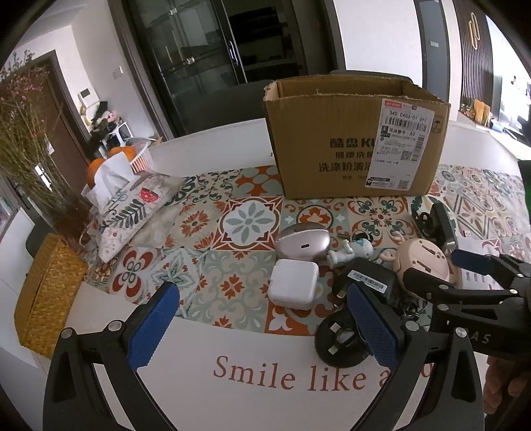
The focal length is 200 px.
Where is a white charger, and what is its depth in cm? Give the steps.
Position in the image: (294, 278)
Edge pixels: (270, 279), (316, 287)
Apparent size = √((316 − 270)² + (287 − 279)²) = 47 px
Actual size ≈ 4.4 cm
Distance = focal length × actual size ÷ apparent size = 200 × 4.4 ÷ 47 = 18.7 cm
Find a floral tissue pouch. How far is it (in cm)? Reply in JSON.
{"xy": [135, 202], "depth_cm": 31.9}
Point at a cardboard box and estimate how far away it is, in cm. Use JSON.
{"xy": [338, 130], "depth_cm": 19.6}
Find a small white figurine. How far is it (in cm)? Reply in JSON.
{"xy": [360, 247], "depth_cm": 19.2}
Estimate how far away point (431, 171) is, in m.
0.201
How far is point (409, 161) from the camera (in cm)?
20.0
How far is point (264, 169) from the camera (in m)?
0.372
